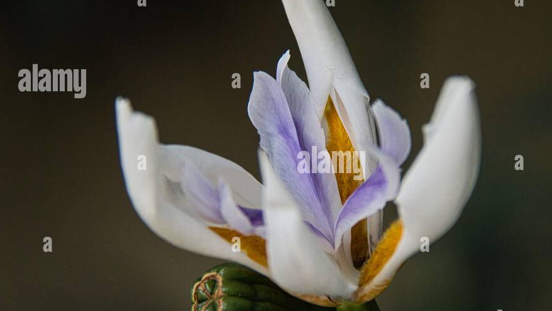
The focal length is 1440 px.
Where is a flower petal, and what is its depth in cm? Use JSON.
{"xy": [430, 185], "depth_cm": 18.8}
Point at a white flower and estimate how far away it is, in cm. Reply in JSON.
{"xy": [314, 203], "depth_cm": 20.4}
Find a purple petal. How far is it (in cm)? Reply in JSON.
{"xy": [291, 139], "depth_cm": 20.8}
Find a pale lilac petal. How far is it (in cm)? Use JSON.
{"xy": [322, 47], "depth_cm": 21.3}
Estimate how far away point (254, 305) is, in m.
0.205
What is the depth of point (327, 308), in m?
0.213
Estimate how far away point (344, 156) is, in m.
0.213
